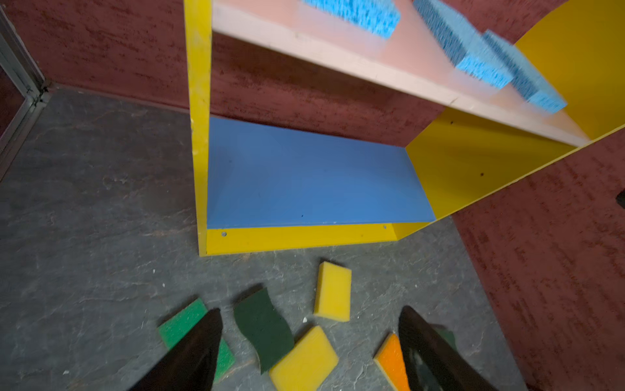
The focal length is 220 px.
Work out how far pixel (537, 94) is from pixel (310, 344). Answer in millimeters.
That's roughly 477 millimeters.

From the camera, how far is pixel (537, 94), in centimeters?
Roughly 26.1 centimeters.

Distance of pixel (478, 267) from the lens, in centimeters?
I'd estimate 75.7 centimeters.

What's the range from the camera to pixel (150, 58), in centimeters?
47.1 centimeters from the camera.

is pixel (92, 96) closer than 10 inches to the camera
no

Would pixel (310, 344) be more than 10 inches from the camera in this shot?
yes

